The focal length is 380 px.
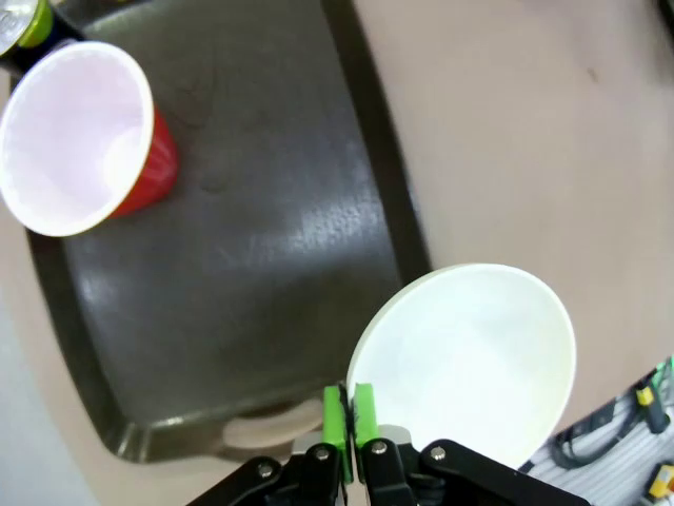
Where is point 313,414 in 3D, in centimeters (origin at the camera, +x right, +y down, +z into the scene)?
(-1.2, 12.0, 28.3)

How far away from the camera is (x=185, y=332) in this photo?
10.42 inches

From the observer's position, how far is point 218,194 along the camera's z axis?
10.19 inches

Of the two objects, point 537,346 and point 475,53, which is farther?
point 475,53

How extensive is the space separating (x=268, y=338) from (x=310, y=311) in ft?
0.123

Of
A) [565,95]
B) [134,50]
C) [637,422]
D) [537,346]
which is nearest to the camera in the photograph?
[537,346]

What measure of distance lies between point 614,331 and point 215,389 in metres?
0.440

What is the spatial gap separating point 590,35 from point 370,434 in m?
0.491

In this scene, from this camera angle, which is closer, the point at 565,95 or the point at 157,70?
the point at 157,70

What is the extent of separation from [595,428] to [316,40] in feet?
2.076

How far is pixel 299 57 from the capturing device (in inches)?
10.13

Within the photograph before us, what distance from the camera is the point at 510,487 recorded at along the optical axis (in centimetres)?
6.8

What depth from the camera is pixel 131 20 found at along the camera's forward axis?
22.9 cm

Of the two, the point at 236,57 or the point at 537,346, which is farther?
the point at 236,57

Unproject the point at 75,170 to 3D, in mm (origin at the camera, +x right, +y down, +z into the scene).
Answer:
(-177, -64, 221)

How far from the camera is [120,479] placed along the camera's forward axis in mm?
268

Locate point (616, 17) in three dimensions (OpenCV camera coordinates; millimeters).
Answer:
(395, -334, 332)

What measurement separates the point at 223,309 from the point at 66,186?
0.142m

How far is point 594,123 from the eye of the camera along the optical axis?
332 millimetres

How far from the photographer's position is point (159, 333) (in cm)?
26.1

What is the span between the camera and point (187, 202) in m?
0.256

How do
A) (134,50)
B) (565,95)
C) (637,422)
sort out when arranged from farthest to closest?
(637,422)
(565,95)
(134,50)

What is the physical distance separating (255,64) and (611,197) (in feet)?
1.292
